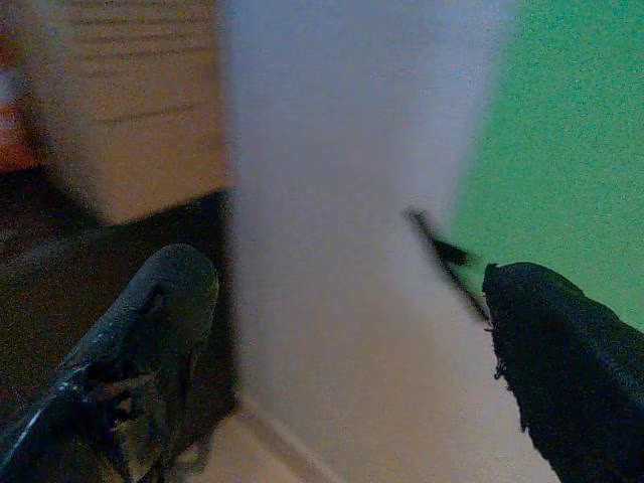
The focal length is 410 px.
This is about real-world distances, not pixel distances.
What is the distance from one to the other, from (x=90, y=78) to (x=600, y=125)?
1.387ft

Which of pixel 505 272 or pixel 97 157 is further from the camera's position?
pixel 97 157

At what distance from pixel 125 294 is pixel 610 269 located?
0.33 meters

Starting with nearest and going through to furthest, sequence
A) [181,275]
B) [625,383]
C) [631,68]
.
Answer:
[625,383] → [181,275] → [631,68]

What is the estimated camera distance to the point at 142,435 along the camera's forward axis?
0.213ft

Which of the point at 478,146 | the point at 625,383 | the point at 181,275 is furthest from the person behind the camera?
the point at 478,146

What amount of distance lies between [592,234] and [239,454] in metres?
0.81

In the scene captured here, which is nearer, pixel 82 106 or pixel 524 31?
pixel 524 31

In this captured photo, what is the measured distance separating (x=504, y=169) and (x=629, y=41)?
0.11m

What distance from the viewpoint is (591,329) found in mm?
68

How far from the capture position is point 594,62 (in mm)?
249

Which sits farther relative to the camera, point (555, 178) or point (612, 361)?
point (555, 178)

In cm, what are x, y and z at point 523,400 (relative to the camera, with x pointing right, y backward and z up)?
(4.2, -8.1, -3.3)

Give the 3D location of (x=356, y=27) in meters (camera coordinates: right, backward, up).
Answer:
(0.035, -0.362, 0.188)

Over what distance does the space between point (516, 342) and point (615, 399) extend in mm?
26

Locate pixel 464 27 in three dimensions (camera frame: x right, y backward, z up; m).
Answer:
(0.110, -0.299, 0.156)

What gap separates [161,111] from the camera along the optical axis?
43.7 cm

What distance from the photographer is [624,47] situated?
0.777 feet

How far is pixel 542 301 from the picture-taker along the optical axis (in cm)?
7.7

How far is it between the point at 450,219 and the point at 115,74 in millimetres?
347

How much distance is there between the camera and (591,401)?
0.07 metres

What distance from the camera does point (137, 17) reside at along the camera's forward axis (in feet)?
1.26

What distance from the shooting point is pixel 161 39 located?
16.03 inches
